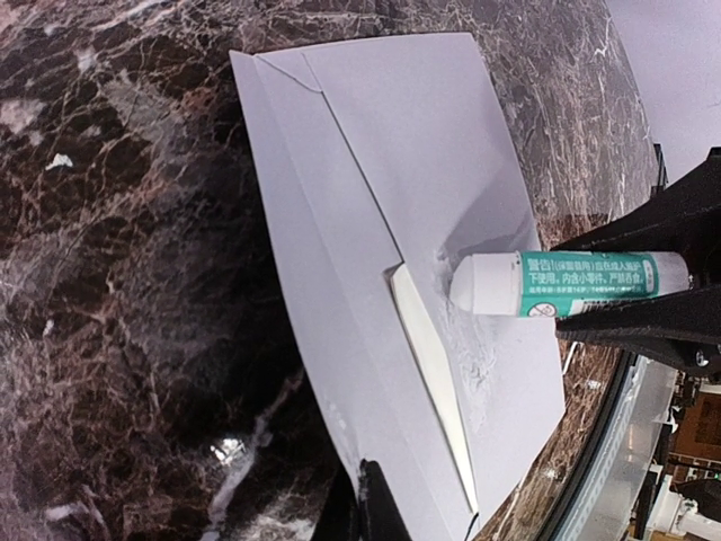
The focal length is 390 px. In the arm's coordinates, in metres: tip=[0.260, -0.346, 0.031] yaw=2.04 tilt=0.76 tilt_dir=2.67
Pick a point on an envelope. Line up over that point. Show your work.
Envelope: at (384, 157)
Spot straight below the gripper: (325, 454)
Error right in the picture ≈ 0.022 m
Error up in the picture ≈ 0.090 m
Picture right, in the arm's axes = (cos(yaw), sin(yaw)) = (cos(2.04), sin(2.04)) = (-0.452, 0.892)
Picture up, in the arm's axes = (-sin(yaw), cos(yaw)) = (-0.892, -0.452)
Move = error right × picture right + error up × picture up = 0.022 × (-0.452, 0.892) + 0.090 × (-0.892, -0.452) = (-0.090, -0.021) m
New position = tip + move = (0.260, -0.346) + (-0.090, -0.021) = (0.170, -0.367) m
Distance to move = √((-0.090)² + (-0.021)²) = 0.092 m
Already lined up (within 0.02 m)? 0.092 ≥ 0.02, so no
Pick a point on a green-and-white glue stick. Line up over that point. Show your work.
Green-and-white glue stick: at (526, 284)
Spot straight below the gripper: (325, 454)
Error right in the picture ≈ 0.058 m
Error up in the picture ≈ 0.049 m
Picture right, in the arm's axes = (cos(yaw), sin(yaw)) = (cos(2.04), sin(2.04)) = (-0.452, 0.892)
Picture up, in the arm's axes = (-sin(yaw), cos(yaw)) = (-0.892, -0.452)
Move = error right × picture right + error up × picture up = 0.058 × (-0.452, 0.892) + 0.049 × (-0.892, -0.452) = (-0.070, 0.030) m
New position = tip + move = (0.260, -0.346) + (-0.070, 0.030) = (0.190, -0.316) m
Distance to move = √((-0.070)² + 0.030²) = 0.076 m
Already lined up (within 0.02 m)? 0.076 ≥ 0.02, so no
